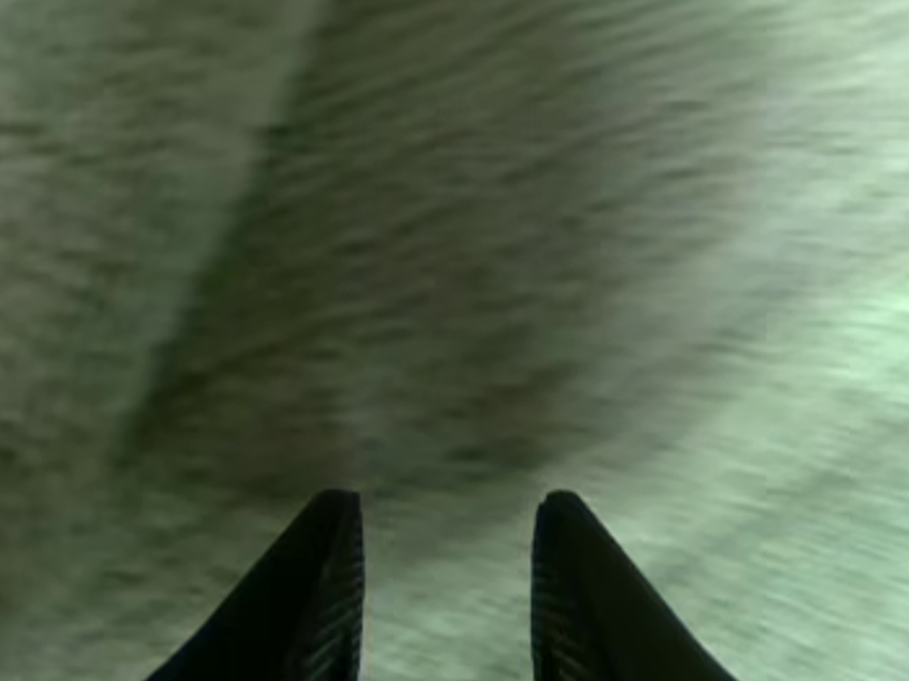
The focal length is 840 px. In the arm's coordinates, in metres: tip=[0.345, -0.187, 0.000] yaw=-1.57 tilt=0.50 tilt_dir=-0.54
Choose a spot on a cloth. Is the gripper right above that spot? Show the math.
Cloth: pixel (449, 141)
Spot straight below the gripper: (407, 499)
Error right in the image ≈ 0.004 m
Error up in the image ≈ 0.046 m
Image right, in the arm's axes = (cos(yaw), sin(yaw)) = (cos(-1.57), sin(-1.57)) = (0.001, -1.000)
Image up, in the arm's axes = (-sin(yaw), cos(yaw)) = (1.000, 0.001)
Move = error right × image right + error up × image up = 0.004 × (0.001, -1.000) + 0.046 × (1.000, 0.001) = (0.046, -0.004) m
Goal = tip + move = (0.345, -0.187) + (0.046, -0.004) = (0.391, -0.191) m
Length of the move = √(0.046² + (-0.004)²) = 0.046 m
Lined up (within 0.02 m)? 0.046 ≥ 0.02, so no
